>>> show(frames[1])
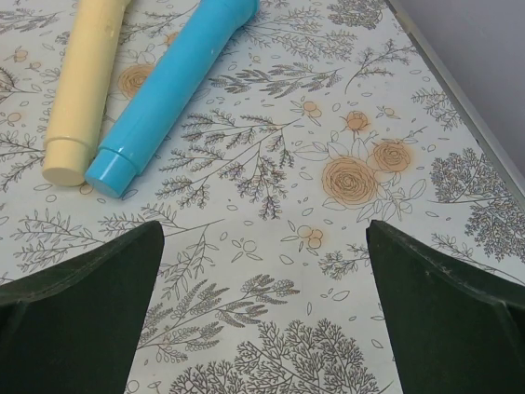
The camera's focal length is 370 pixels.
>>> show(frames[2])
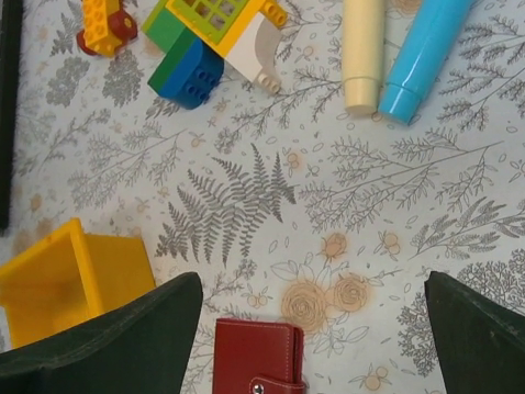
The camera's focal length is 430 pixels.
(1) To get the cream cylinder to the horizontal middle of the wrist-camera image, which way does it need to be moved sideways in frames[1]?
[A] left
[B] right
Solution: B
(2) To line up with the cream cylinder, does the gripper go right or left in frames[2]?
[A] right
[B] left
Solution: A
